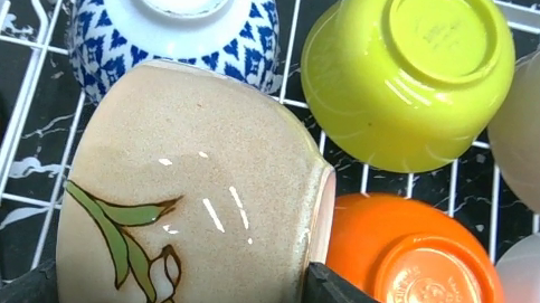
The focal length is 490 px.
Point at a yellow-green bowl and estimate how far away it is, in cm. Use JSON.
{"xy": [407, 60], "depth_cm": 22.4}
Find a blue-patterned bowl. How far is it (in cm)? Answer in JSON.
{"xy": [177, 5], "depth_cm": 21.1}
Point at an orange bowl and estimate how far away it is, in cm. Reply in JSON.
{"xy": [407, 254], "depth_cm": 20.1}
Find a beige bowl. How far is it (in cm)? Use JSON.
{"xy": [196, 214], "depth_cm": 12.7}
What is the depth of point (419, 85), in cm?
22.7
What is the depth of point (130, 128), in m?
0.133
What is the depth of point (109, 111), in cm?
13.6
